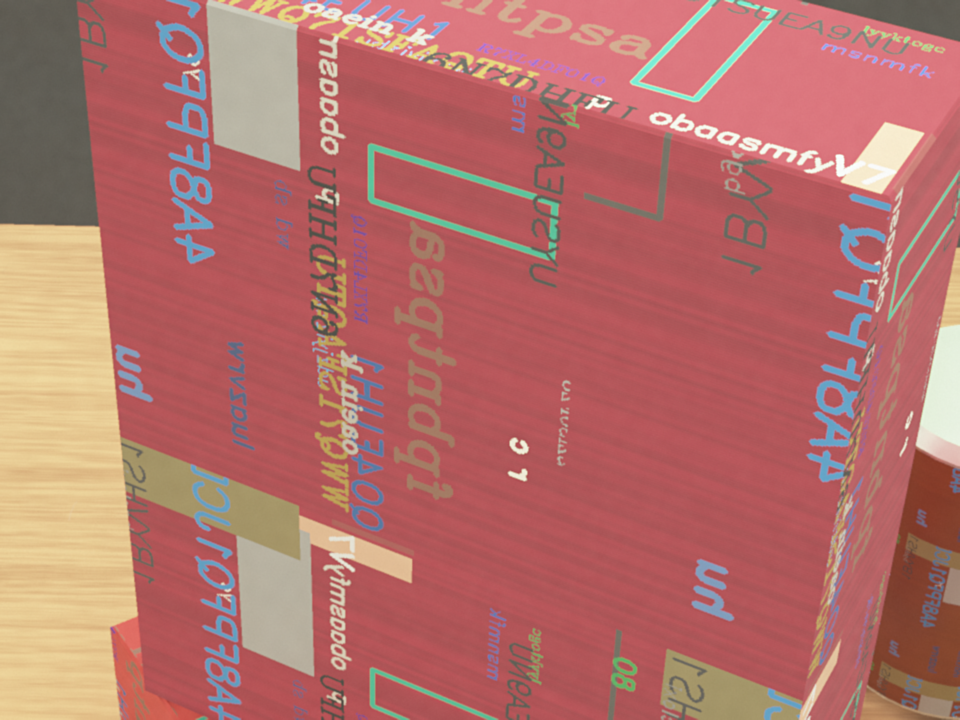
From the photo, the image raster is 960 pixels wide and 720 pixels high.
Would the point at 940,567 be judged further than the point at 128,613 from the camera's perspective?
No

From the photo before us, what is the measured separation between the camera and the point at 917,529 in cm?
62.2

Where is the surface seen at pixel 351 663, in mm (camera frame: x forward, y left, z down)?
(486, 30, 72)

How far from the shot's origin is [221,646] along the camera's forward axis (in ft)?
1.665

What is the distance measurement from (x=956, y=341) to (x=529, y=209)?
29.3 cm

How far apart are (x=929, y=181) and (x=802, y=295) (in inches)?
1.26

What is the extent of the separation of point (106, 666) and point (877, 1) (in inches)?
20.67

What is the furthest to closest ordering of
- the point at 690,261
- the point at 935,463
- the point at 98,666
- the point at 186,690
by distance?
the point at 98,666 → the point at 935,463 → the point at 186,690 → the point at 690,261

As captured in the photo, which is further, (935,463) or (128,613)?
(128,613)

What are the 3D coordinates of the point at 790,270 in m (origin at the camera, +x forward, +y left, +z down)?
(0.365, -0.055, -0.016)

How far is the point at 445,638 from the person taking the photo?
0.465 meters

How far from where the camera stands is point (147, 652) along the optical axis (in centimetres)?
52.4

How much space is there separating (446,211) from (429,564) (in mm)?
94

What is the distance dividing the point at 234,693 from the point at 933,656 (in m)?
0.242

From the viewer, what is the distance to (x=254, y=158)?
0.414 metres

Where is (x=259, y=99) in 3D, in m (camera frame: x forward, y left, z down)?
(0.404, 0.043, -0.051)

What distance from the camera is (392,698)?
48.6 centimetres

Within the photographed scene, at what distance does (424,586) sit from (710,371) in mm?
103

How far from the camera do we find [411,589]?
461 mm

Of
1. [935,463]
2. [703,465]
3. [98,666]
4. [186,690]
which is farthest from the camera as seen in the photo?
[98,666]

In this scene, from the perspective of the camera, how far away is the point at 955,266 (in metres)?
0.872

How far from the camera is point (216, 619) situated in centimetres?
50.2
